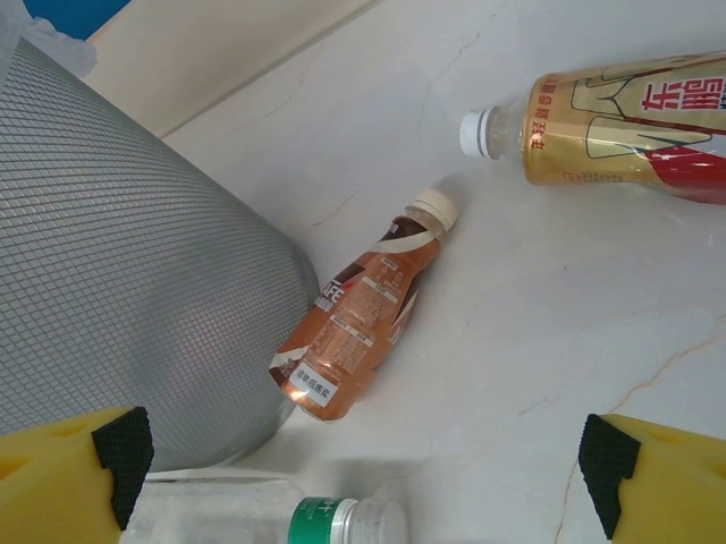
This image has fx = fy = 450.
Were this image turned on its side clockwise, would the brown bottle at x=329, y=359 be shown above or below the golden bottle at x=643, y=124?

above

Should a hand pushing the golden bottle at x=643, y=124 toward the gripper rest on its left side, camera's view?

no

